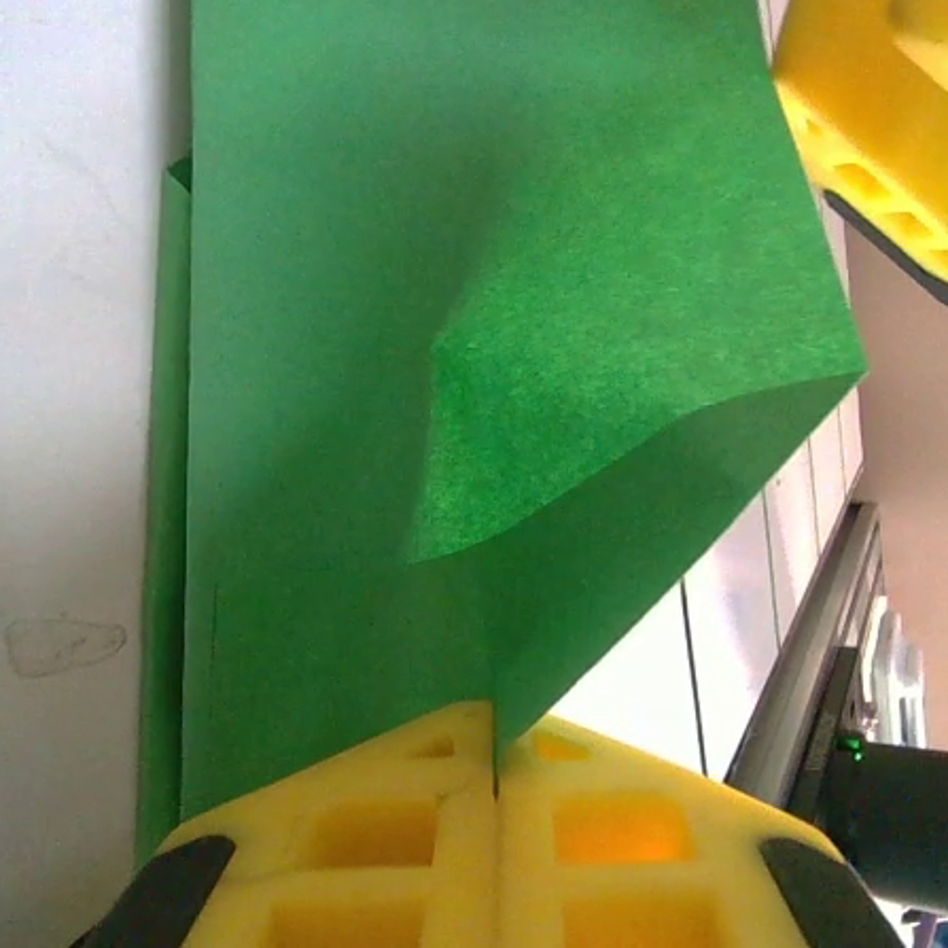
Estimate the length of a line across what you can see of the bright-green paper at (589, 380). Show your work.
True size ≈ 7.4 cm
Endpoints: (187, 367), (846, 389)
Apparent size = √((846 - 187)² + (389 - 367)²) = 659 px
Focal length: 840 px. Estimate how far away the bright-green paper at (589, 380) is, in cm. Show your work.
Distance from the camera = focal length × true size / apparent size = 840 × 7.4 / 659 = 9.4 cm
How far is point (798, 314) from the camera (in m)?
0.103
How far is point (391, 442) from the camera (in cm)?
9.7
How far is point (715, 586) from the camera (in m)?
0.247
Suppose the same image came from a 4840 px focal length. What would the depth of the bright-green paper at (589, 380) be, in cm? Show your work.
Distance from the camera = focal length × true size / apparent size = 4840 × 7.4 / 659 = 54.3 cm
